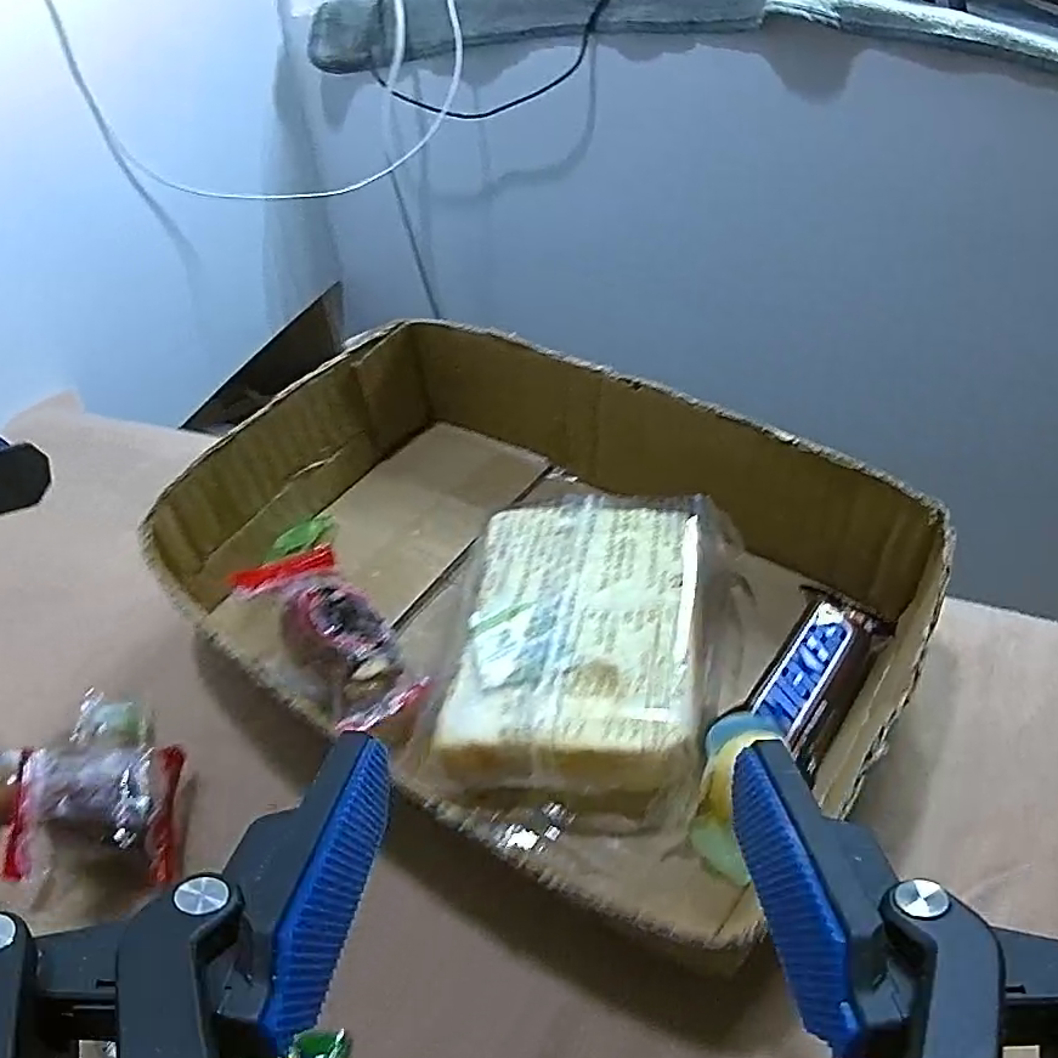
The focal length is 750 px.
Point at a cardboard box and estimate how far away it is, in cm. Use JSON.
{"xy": [792, 473], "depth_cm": 26.6}
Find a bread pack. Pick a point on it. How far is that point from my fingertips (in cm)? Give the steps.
Where the fingertips would meet: pixel (560, 768), depth ≈ 12.9 cm
Bread pack: pixel (575, 631), depth ≈ 24.0 cm
Forward = object depth - fingertip depth = 24.0 - 12.9 = 11.1 cm
Right of the fingertips ≈ 0.6 cm
Down from the fingertips ≈ -1.4 cm
Distance = √(forward² + right² + down²) = √(11.1² + 0.6² + (-1.4)²) = 11.2 cm
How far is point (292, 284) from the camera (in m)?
0.725
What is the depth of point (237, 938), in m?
0.072
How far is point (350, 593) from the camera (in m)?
0.262
